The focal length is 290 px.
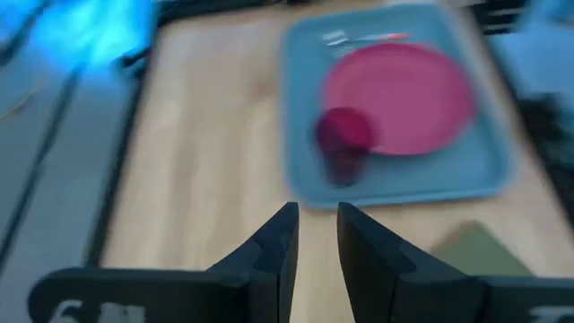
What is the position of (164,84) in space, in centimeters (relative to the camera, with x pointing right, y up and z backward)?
(-28.1, 17.8, -64.9)

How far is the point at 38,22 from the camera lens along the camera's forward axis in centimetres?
84.9

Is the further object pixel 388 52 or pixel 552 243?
pixel 388 52

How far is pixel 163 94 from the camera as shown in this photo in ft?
2.083

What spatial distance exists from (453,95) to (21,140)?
2.932 ft

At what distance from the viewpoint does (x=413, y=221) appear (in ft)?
1.464

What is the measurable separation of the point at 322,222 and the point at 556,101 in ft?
1.449

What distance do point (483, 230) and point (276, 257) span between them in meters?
0.470

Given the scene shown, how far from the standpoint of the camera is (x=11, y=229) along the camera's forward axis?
1.738 ft

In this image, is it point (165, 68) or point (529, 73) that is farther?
point (165, 68)

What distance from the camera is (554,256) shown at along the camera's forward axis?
15.64 inches

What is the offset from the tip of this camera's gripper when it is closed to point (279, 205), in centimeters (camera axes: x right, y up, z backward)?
(-2.7, -5.1, -37.7)

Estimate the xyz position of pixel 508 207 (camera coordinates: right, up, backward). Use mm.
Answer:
(332, -67, -436)

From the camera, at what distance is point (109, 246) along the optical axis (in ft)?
1.591

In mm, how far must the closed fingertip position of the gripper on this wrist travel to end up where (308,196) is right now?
374

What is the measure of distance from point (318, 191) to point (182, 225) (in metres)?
0.237

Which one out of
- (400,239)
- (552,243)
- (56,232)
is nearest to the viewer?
(400,239)

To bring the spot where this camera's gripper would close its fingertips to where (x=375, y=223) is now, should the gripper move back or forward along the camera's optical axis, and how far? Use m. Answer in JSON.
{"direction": "back", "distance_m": 0.026}

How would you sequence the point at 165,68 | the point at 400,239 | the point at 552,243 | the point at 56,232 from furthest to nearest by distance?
the point at 165,68 > the point at 56,232 > the point at 552,243 > the point at 400,239

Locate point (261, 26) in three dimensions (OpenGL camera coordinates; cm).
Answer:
(-6.9, 33.4, -70.2)

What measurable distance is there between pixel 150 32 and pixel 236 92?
0.305 metres

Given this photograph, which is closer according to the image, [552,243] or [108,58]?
[552,243]

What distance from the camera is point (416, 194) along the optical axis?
1.497ft

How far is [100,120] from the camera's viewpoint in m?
0.629

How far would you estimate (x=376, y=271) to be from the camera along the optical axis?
67mm

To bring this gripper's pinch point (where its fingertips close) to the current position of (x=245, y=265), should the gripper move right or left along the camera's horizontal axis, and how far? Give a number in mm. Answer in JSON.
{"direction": "left", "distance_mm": 19}

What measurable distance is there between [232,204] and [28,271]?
1.186ft
